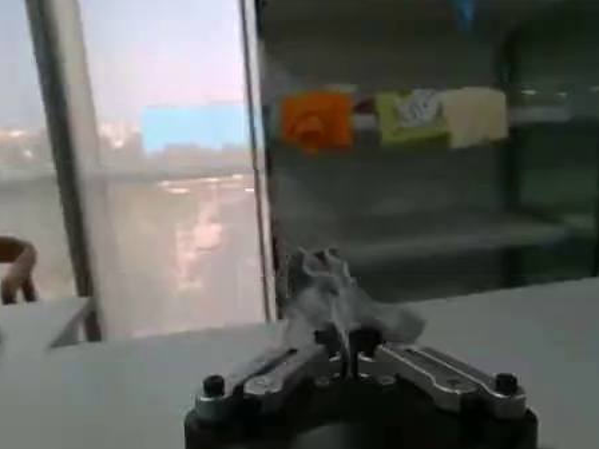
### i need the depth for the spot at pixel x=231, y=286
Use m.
The camera is 1.801 m from the spot at pixel x=231, y=286.

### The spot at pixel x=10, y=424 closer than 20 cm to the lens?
nope

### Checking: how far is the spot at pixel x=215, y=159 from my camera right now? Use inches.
67.0 in, roughly.

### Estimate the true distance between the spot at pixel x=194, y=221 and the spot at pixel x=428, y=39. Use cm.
The distance is about 109.6 cm.

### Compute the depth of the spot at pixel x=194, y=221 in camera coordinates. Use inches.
About 68.6 in.

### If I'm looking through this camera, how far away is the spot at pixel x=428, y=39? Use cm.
Its depth is about 154.6 cm.

